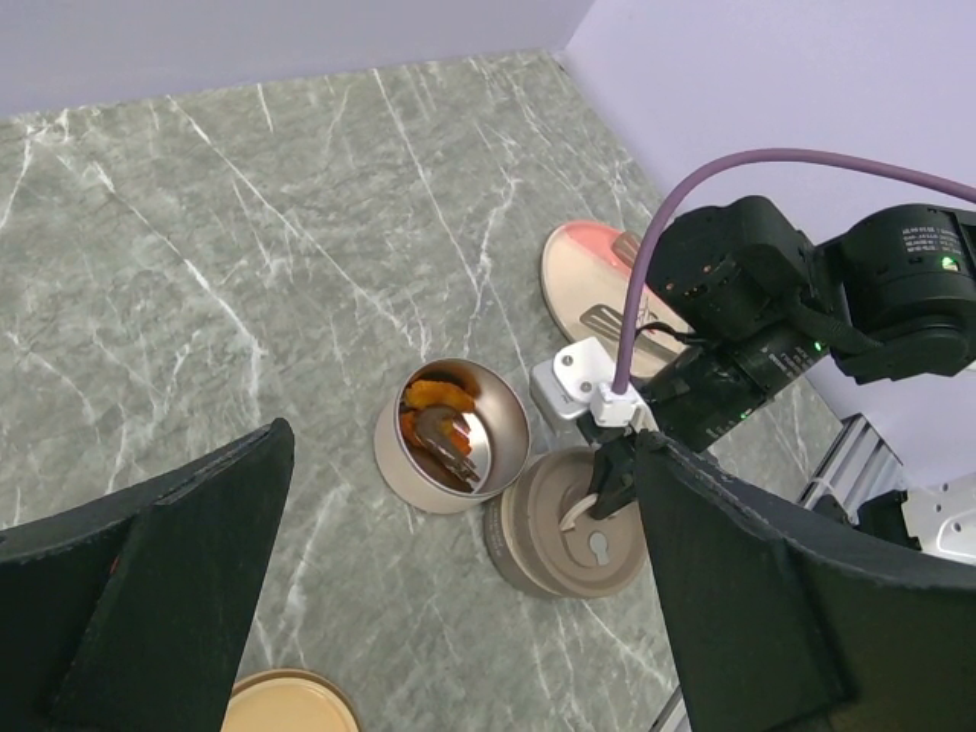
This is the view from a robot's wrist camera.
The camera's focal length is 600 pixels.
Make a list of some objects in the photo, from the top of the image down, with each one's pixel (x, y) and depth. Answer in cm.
- orange food piece: [423, 394]; 49.1 cm
- orange food piece: [407, 427]; 47.6 cm

